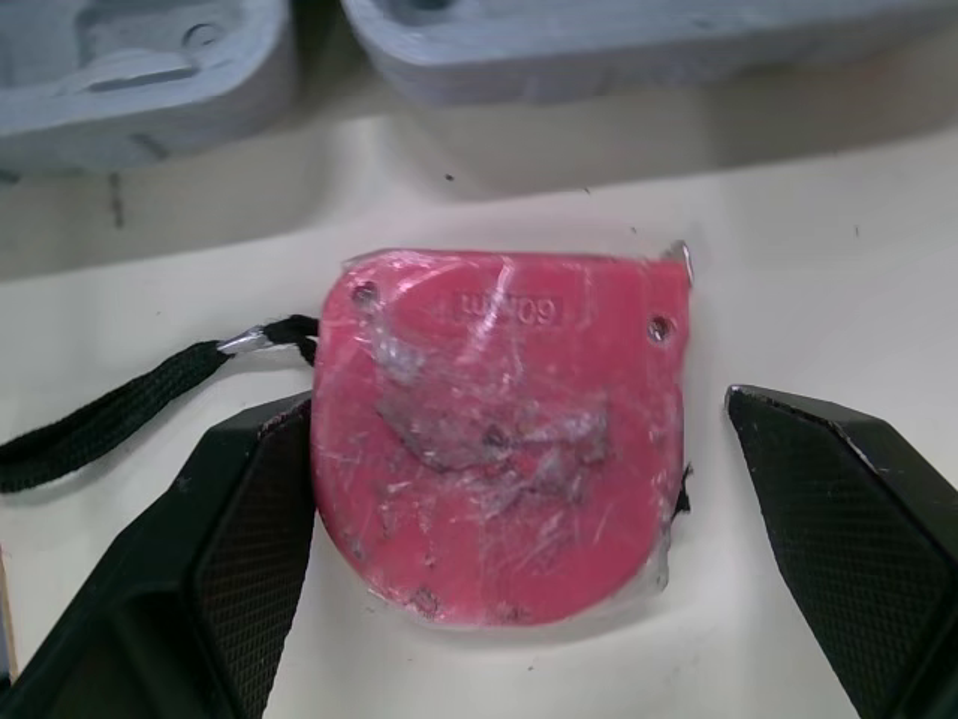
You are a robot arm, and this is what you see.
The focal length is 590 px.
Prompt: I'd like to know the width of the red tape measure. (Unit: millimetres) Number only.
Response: 53

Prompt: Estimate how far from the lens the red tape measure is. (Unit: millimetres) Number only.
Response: 83

